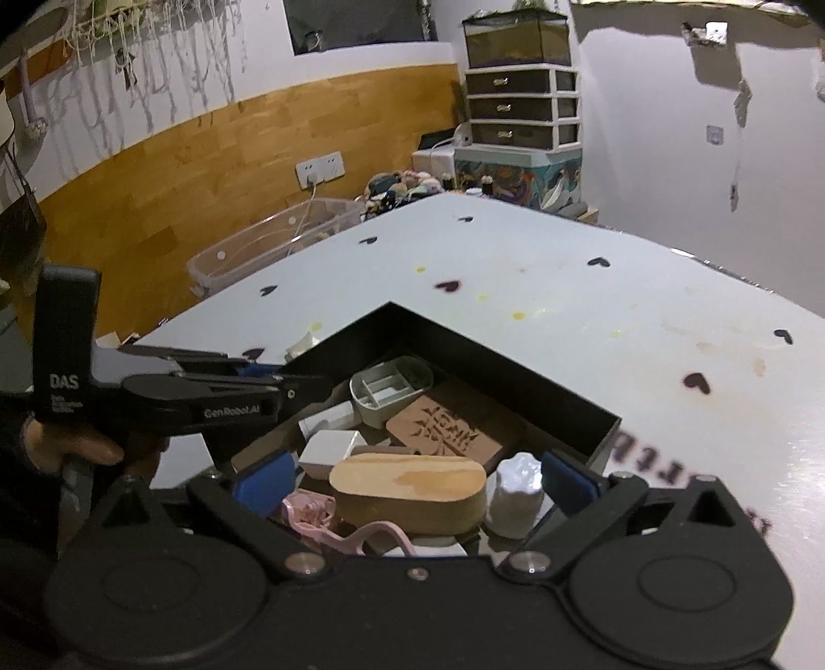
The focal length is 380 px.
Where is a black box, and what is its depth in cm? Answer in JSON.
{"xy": [464, 340], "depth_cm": 25.3}
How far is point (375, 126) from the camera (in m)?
1.17
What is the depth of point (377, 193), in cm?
113.3
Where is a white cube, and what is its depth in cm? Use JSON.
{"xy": [329, 446], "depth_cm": 25.1}
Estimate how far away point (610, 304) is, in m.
0.37
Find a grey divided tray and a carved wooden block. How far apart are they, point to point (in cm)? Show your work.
Grey divided tray: pixel (391, 388), depth ≈ 30.4 cm
Carved wooden block: pixel (444, 425), depth ≈ 25.5 cm
Difference across the image ≈ 4.4 cm
Depth difference = 30.4 - 25.5 = 4.9 cm
Distance = √(difference across the image² + depth difference²) = √(4.4² + 4.9²) = 6.6 cm
